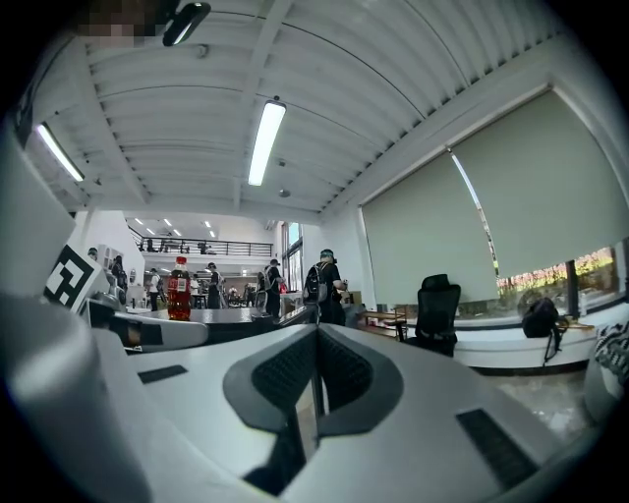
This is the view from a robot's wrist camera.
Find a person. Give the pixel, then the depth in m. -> [324, 286], 1.64 metres
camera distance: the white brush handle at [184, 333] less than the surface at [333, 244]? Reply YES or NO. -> I don't see the white brush handle anywhere in the frame.
